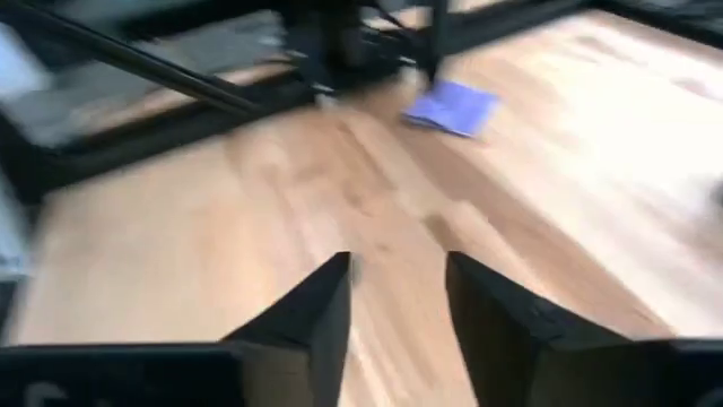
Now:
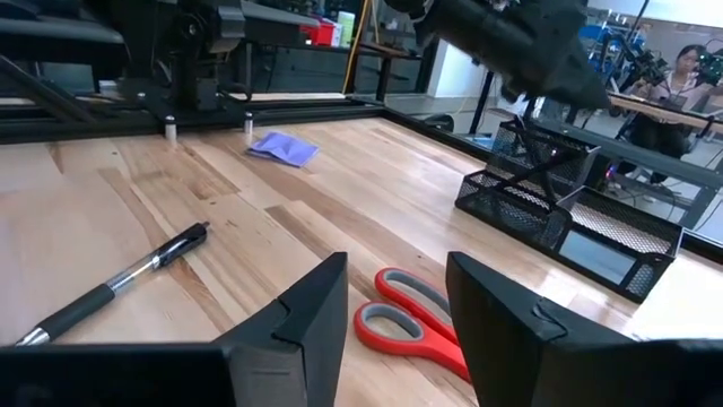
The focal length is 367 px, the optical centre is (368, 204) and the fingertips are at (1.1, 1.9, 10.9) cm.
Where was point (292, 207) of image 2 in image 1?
[454, 214]
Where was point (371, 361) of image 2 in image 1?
out of view
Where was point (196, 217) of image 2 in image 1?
[343, 240]
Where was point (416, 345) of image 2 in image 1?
out of view
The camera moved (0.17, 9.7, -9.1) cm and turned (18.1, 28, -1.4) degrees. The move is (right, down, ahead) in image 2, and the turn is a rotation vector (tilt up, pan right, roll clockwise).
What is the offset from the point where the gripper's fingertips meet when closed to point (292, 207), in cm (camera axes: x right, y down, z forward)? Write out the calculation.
In image 1: (454, 214)
Lens distortion: small
With the camera's turn undone = (454, 214) rotated by (-18.1, -28, 1.4) degrees = (267, 338)
Parallax in y = 338 − 207 = 131 px
Pixels from centre = 338 − 204 = 134 px
Depth = (focal length × move down − pixels from centre × move ahead) / parallax = (367 × 9.7 − 134 × (-9.1)) / 131 = (3559.9 − (-1219.4)) / 131 = 4779.3 / 131 = 36.5 cm
Right of the camera = (x − centre x) × depth / focal length = (292 − 368) × 36.5 / 367 = -7.6 cm
Down from the camera = (y − centre y) × depth / focal length = (207 − 204) × 36.5 / 367 = 0.3 cm
From the fingertips = (right, down, depth) − fingertips = (-7.6, 0.3, 36.5) − (1.1, 1.9, 10.9) = (-8.7, -1.6, 25.6) cm
Would closing now pinch that exact spot? no
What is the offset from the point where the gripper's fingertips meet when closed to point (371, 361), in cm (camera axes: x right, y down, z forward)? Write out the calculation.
In image 1: out of view, so can't triangulate
Depth by eye ≈ 21.9 cm
Right of the camera = (x − centre x) × depth / focal length = (371 − 368) × 21.9 / 367 = 0.2 cm
Down from the camera = (y − centre y) × depth / focal length = (361 − 204) × 21.9 / 367 = 9.4 cm
From the fingertips = (right, down, depth) − fingertips = (0.2, 9.4, 21.9) − (1.1, 1.9, 10.9) = (-0.9, 7.5, 11.0) cm
Would closing now pinch that exact spot? no
